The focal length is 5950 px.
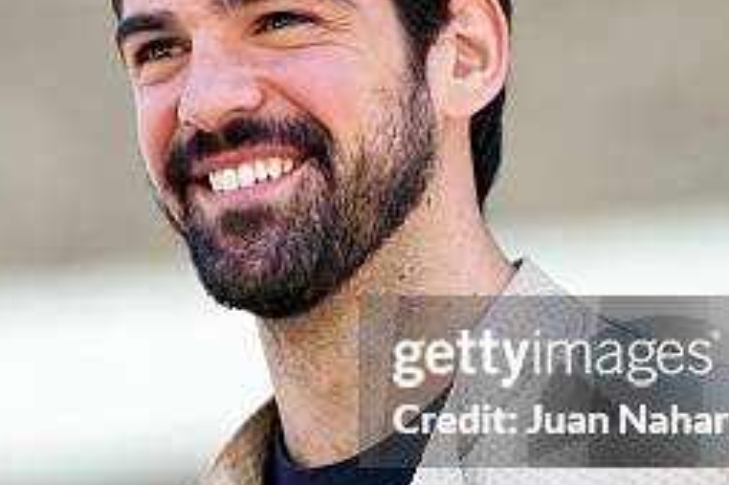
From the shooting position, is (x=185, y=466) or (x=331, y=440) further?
(x=185, y=466)

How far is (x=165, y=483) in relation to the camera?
14636 millimetres

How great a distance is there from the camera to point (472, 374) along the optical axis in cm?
468

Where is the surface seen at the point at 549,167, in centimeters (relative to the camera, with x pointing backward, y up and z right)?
(-1422, 18, 44)

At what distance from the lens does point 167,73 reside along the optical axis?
4.77 m

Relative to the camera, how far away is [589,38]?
1421cm

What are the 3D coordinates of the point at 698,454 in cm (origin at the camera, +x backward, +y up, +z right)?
(-436, -16, 24)

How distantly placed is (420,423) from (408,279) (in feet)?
0.44

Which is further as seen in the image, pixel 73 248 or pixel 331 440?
pixel 73 248

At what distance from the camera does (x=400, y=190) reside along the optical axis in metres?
4.73

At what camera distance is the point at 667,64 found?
14148 mm

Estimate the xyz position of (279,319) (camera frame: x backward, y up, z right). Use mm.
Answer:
(-4720, -61, -67)

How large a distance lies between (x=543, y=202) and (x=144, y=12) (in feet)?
31.0

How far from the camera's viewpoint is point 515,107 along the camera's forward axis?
1393 cm

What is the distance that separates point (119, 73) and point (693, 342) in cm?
1005

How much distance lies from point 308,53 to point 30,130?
33.7ft

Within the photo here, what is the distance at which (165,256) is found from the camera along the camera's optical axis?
1472 cm

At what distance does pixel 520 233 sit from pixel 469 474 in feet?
31.5

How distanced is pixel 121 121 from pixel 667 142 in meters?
1.46

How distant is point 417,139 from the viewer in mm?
4782

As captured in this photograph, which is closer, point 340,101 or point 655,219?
point 340,101
